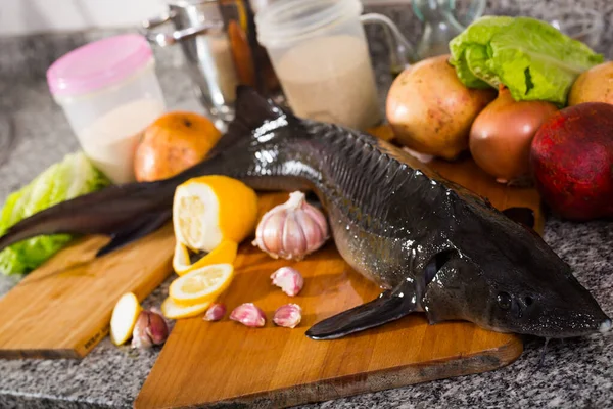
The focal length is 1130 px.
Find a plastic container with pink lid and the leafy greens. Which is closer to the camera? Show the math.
Plastic container with pink lid: at (108, 99), depth ≈ 121.6 cm
Leafy greens: at (519, 57), depth ≈ 99.9 cm
Depths: 99.9 < 121.6
Closer: leafy greens
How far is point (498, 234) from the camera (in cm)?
87.0
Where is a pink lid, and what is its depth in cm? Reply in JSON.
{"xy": [98, 64], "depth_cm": 120.6}
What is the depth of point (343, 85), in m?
1.175
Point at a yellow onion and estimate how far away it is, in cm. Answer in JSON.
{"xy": [507, 135], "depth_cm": 99.4}
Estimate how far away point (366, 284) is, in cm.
95.8
